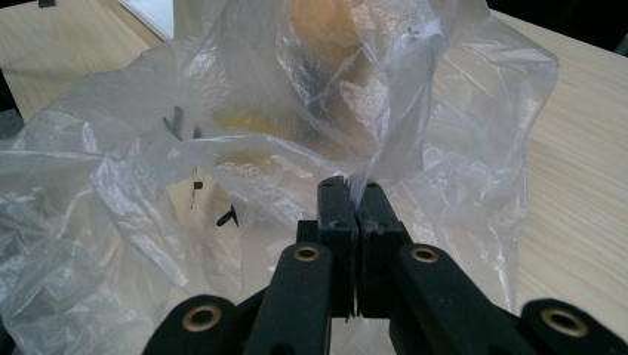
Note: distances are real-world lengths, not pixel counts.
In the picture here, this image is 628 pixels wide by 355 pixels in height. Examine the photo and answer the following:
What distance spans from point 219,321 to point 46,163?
0.268 meters

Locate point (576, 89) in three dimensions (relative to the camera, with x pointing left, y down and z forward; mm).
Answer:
(-294, -98, 357)

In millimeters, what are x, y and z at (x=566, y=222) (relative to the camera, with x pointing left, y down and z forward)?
(-194, 35, 245)

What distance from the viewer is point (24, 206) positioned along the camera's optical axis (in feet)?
0.749

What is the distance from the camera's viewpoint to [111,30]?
434 millimetres

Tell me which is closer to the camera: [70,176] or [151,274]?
[151,274]

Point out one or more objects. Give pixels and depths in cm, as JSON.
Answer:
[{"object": "bag", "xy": [111, 184], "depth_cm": 23.9}]

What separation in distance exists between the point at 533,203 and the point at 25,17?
666mm

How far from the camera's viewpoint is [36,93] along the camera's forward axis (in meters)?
0.344

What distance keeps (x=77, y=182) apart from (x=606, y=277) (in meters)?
0.387

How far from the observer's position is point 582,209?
253mm

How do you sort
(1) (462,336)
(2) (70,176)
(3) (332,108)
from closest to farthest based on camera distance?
(1) (462,336) < (3) (332,108) < (2) (70,176)

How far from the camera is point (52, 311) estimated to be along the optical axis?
0.199m

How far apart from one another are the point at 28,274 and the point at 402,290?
0.251 meters

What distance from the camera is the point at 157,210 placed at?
9.39 inches

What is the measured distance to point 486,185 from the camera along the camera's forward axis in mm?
250

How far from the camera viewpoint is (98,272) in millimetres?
215

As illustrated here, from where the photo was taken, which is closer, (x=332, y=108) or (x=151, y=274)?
(x=332, y=108)
